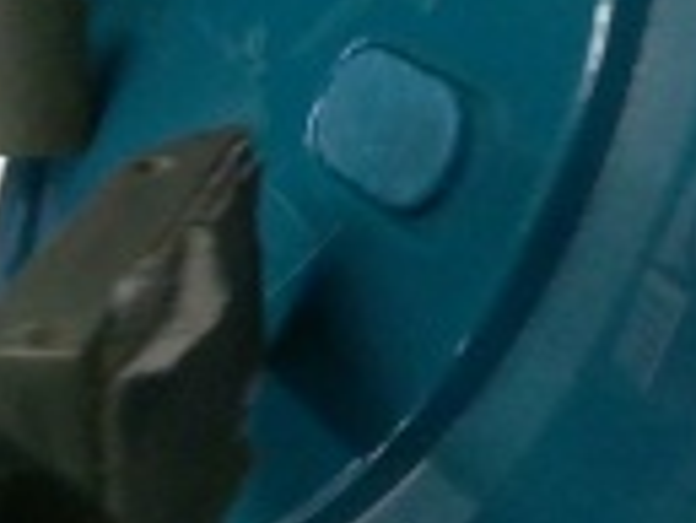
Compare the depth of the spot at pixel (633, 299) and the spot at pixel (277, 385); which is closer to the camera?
the spot at pixel (633, 299)
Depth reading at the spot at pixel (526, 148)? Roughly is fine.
77mm
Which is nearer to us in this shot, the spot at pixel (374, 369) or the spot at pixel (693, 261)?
the spot at pixel (693, 261)
